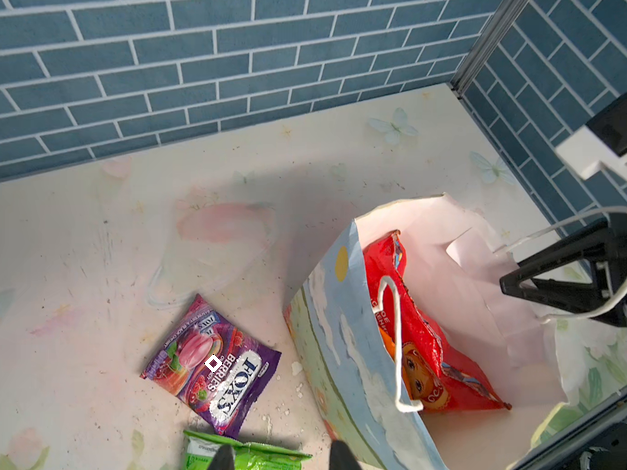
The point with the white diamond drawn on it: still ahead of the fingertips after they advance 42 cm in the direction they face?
no
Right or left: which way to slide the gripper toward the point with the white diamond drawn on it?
left
